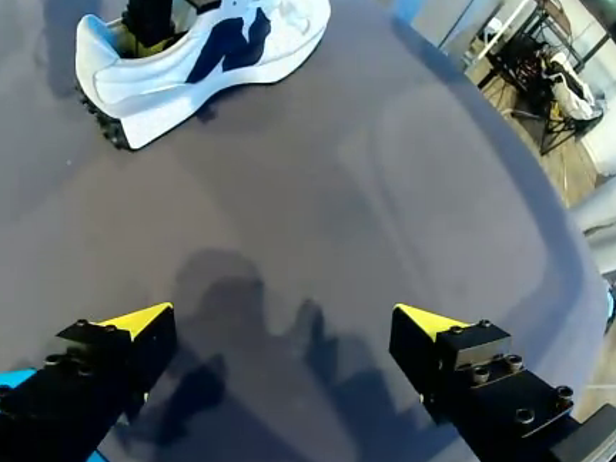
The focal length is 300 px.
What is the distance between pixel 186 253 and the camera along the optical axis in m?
0.228

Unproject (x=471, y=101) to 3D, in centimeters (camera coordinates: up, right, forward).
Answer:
(17.5, 23.8, 35.6)

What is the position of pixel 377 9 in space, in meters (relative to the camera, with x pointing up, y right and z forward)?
(0.341, 0.117, 0.370)

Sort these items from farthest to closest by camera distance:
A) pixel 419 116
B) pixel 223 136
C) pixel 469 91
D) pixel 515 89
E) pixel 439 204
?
1. pixel 515 89
2. pixel 469 91
3. pixel 419 116
4. pixel 439 204
5. pixel 223 136

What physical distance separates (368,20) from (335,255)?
1.129ft

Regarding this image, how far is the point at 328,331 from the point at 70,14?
53.9 cm

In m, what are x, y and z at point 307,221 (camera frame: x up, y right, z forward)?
(0.008, -0.001, 0.258)

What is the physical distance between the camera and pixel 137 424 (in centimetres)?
18.2

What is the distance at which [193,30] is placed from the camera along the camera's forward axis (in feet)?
0.579

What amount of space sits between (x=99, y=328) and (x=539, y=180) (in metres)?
0.516

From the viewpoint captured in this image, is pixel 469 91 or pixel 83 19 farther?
pixel 469 91

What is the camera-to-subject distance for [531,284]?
0.304 metres

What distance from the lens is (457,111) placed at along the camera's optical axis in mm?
341

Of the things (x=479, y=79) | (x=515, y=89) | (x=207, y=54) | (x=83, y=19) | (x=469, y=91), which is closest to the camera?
(x=83, y=19)

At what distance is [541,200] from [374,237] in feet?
0.981

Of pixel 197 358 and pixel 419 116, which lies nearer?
pixel 197 358

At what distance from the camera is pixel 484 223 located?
1.000ft

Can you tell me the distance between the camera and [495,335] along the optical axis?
0.072 meters

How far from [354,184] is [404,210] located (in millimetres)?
56

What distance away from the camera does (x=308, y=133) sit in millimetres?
280

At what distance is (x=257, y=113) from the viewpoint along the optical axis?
27.3 centimetres

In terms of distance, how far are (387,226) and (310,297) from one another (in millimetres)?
97

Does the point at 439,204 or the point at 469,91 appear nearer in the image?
the point at 439,204
